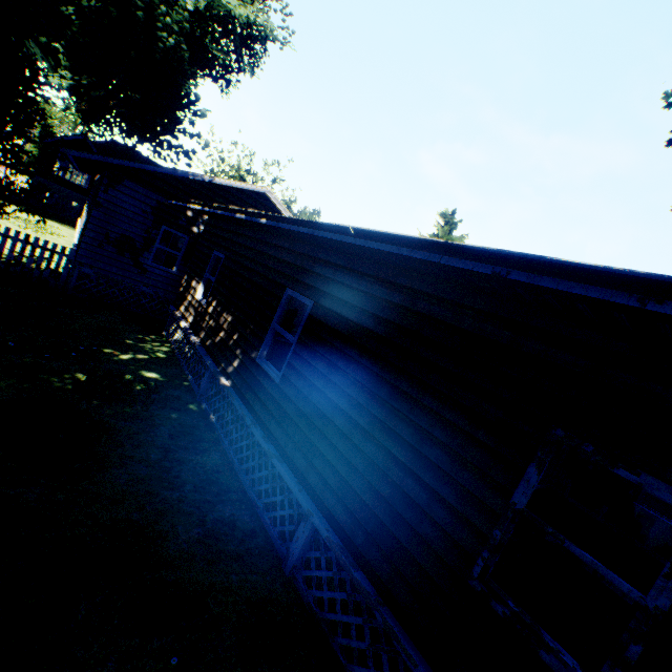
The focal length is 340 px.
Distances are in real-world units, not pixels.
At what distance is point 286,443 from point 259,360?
190 cm

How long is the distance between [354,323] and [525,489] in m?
2.91

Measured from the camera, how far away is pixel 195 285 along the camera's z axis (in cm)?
1091

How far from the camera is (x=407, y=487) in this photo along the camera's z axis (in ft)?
12.1

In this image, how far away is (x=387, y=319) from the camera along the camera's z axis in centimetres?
451

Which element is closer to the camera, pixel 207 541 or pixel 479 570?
pixel 479 570

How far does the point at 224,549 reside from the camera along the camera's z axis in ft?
15.2

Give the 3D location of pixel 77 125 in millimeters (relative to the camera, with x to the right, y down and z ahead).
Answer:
(-59796, -48637, 77625)

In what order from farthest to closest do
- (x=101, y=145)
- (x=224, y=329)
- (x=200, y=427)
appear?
(x=101, y=145)
(x=224, y=329)
(x=200, y=427)

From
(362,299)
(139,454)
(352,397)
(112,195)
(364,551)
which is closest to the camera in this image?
(364,551)

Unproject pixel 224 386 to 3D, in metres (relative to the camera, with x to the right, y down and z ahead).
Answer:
(-2.43, 1.11, 7.31)

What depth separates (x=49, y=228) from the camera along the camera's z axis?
23.0 m

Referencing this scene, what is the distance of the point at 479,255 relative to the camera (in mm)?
2320

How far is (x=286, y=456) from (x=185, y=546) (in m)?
1.73

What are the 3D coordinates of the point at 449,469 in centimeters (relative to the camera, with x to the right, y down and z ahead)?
(115, 135, 340)

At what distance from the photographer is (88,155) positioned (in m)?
10.6

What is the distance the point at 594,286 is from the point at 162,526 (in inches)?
215

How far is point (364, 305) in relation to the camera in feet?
16.1

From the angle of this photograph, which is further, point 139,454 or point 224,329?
point 224,329

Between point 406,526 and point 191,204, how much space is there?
885cm

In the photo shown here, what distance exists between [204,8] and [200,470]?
27487 mm

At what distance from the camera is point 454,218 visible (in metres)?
26.2

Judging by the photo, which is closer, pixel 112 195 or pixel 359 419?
pixel 359 419
